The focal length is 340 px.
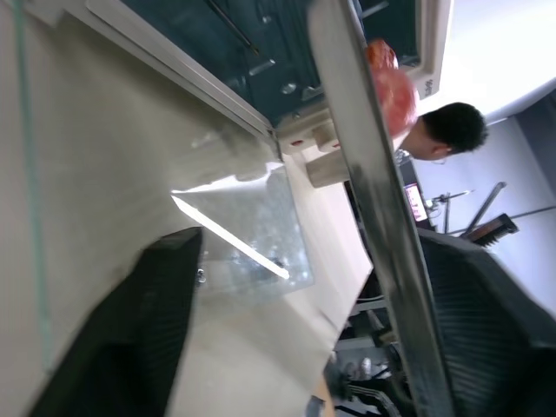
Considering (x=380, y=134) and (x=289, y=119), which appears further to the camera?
(x=289, y=119)

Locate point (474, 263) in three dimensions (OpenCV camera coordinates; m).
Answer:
(0.040, 0.011, 0.069)

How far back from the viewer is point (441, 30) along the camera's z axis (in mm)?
276

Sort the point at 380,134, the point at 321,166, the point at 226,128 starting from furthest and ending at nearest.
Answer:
the point at 321,166
the point at 226,128
the point at 380,134

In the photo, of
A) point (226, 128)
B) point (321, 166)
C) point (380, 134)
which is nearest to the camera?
point (380, 134)

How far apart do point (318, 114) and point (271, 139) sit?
0.054 m

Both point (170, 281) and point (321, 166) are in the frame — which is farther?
point (321, 166)

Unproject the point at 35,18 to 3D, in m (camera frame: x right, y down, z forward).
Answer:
(-0.108, -0.086, 0.150)

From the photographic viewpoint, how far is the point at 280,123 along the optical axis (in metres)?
0.360

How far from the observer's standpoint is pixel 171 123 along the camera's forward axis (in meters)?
0.218

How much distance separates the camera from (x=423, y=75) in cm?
31.3

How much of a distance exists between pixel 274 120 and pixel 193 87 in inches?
5.65

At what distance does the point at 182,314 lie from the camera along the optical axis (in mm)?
79

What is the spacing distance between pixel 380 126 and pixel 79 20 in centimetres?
18.1

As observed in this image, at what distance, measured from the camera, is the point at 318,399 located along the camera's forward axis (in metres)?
0.308

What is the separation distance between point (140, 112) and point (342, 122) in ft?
0.537

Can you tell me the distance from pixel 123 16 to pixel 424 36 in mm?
240

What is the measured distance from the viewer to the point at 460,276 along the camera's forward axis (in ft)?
0.229

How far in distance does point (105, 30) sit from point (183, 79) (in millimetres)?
56

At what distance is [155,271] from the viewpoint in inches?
2.85

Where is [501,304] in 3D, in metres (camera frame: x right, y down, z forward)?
(0.040, 0.017, 0.061)

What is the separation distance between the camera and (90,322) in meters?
0.064

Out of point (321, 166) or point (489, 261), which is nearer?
point (489, 261)
